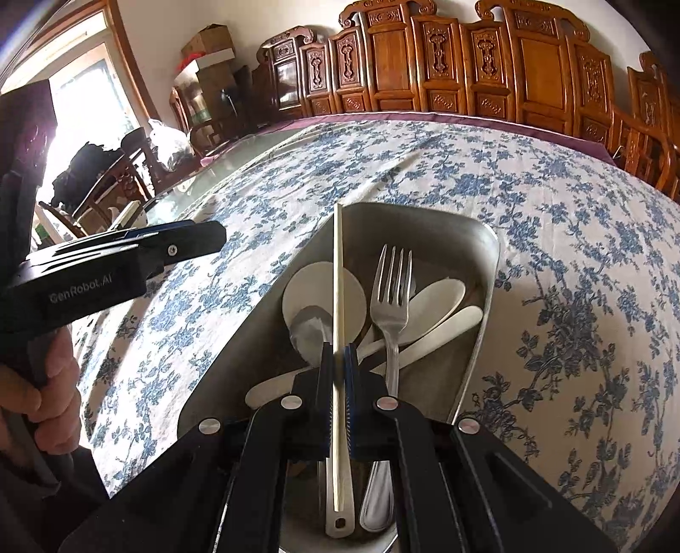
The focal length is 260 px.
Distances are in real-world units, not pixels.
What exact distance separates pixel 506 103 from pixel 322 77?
0.966 m

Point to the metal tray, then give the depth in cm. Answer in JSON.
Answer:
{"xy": [489, 255], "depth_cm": 14.4}

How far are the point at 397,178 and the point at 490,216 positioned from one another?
0.445 feet

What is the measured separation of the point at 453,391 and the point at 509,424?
43 millimetres

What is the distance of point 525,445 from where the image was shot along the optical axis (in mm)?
101

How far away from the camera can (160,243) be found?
3.92 inches

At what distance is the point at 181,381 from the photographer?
0.616 feet

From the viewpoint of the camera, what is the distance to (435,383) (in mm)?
144

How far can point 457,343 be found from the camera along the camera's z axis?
0.156m

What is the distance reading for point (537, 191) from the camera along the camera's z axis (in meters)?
0.241

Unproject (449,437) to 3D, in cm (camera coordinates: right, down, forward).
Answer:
(3.4, 4.6, 6.6)

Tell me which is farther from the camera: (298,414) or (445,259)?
(445,259)

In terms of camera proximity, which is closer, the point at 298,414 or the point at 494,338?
the point at 298,414

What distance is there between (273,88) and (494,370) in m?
1.875

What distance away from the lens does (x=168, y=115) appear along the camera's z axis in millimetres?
1348

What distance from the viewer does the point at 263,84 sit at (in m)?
1.334

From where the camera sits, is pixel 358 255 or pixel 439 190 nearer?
pixel 358 255

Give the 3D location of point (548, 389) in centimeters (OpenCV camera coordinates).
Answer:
(13.3, 6.4, 11.6)
